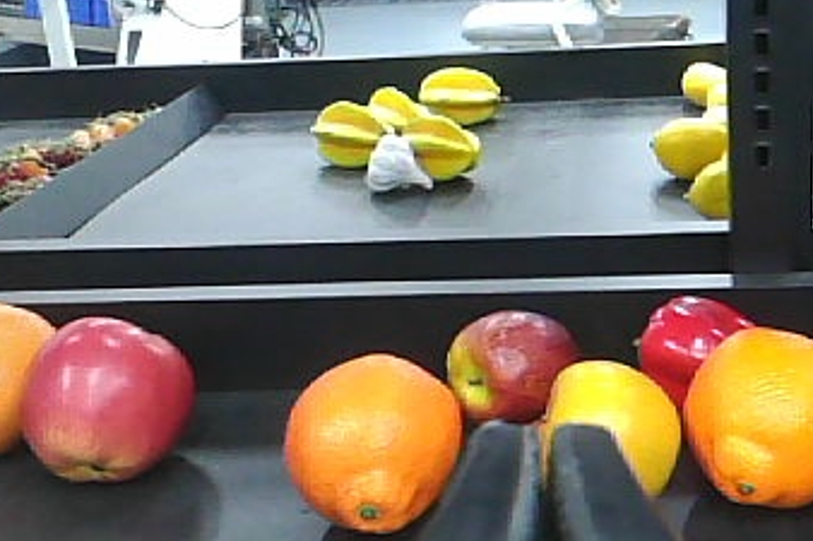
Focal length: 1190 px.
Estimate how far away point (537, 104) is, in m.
1.539
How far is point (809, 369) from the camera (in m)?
0.624
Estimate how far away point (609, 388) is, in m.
0.630
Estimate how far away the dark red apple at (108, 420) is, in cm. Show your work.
Real size ≈ 9.2 cm
Opposite edges: (108, 318), (108, 479)
Size in the image = 479 − 318 = 161 px
Depth = focal length × real size / size in the image = 1190 × 9.2 / 161 = 68.0 cm
